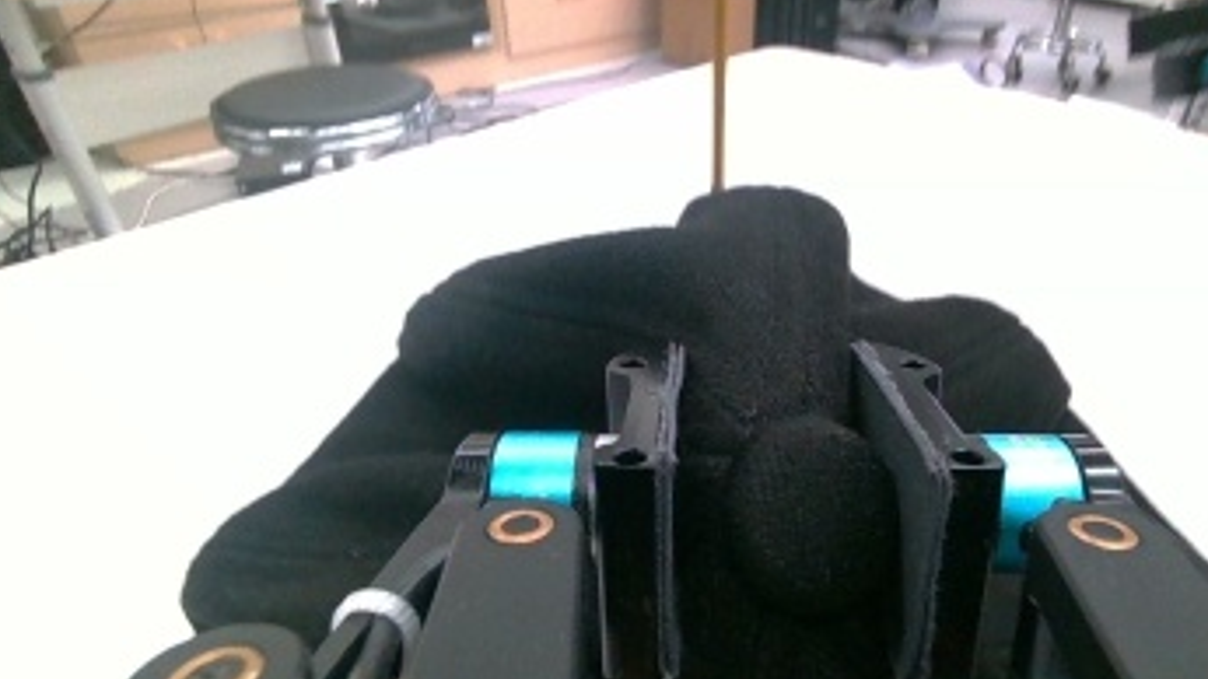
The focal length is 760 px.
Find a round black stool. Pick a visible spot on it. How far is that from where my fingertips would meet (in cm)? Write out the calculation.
Where the fingertips would meet: at (758, 421), depth ~ 11.4 cm
Round black stool: at (320, 117), depth ~ 104.4 cm
Forward = object depth - fingertip depth = 104.4 - 11.4 = 93.0 cm
Right of the fingertips ~ -52.6 cm
Down from the fingertips ~ -35.8 cm
Total distance = sqrt(forward**2 + right**2 + down**2) = sqrt(93.0**2 + (-52.6)**2 + (-35.8)**2) = 112.7 cm
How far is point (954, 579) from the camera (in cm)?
7.9
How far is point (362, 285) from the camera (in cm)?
36.7
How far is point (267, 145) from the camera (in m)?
1.03
